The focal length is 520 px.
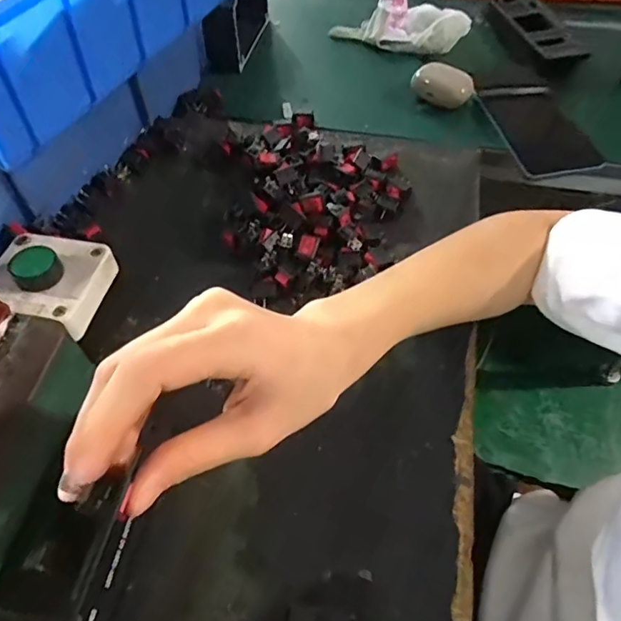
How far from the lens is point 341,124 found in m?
0.510

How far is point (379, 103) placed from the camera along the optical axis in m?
0.521

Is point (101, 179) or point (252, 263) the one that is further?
point (101, 179)

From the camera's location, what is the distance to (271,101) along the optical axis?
0.530 m

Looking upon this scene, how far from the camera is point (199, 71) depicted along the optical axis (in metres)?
0.508

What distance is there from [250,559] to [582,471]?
36.35 inches

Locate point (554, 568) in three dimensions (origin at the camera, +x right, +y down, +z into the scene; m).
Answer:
(0.170, 0.180, 0.351)

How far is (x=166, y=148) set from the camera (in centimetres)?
47.3

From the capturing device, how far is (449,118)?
0.501 metres

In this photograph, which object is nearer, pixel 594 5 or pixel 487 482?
pixel 487 482

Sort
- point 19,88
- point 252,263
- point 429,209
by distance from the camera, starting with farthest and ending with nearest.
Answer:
point 429,209 → point 252,263 → point 19,88

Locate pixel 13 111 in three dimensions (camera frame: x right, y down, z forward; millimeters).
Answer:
(-170, -114, 302)

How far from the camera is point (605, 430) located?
40.34 inches

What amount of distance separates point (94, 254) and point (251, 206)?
0.412 feet

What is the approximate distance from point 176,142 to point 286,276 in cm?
19.5

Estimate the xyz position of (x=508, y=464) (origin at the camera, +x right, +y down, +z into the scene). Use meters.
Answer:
(0.393, 0.306, 1.006)

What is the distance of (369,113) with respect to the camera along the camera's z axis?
0.512m

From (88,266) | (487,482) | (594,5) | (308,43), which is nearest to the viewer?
(88,266)

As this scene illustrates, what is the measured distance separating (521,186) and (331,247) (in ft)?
0.860

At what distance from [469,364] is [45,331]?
0.267m

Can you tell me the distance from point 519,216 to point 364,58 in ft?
0.997

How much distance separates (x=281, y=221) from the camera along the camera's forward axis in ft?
1.316

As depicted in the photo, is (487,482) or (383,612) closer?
(383,612)
